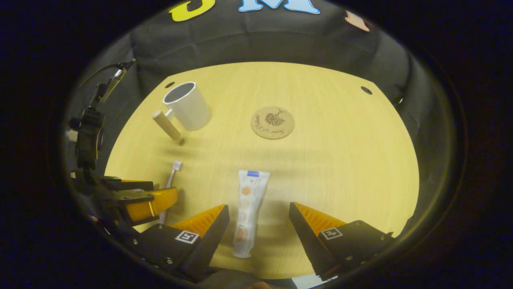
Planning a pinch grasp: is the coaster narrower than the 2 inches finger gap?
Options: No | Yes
No
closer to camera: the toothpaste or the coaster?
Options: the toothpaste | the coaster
the toothpaste
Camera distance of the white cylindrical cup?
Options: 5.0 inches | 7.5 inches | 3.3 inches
7.5 inches
